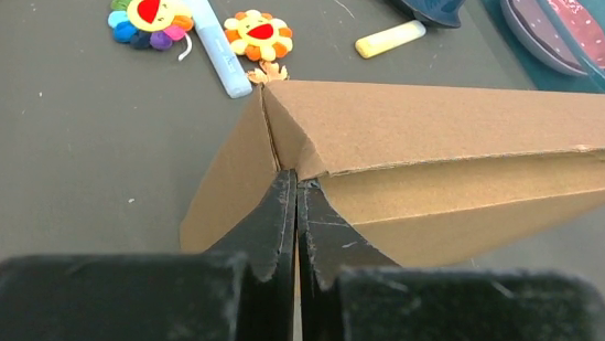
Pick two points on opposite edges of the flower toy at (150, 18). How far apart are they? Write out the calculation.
True size ≈ 7.0 cm
Edge pixels: (111, 8), (190, 29)
Size in the image = √((190 - 111)² + (29 - 8)²) = 82 px
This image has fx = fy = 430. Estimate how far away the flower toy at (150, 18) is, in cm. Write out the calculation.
Distance from the camera = focal length · true size / size in the image = 430 · 7.0 / 82 = 36.7 cm
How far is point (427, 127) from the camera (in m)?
0.16
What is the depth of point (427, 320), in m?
0.03
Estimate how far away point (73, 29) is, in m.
0.36
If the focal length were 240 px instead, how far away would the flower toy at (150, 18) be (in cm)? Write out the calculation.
Distance from the camera = focal length · true size / size in the image = 240 · 7.0 / 82 = 20.5 cm
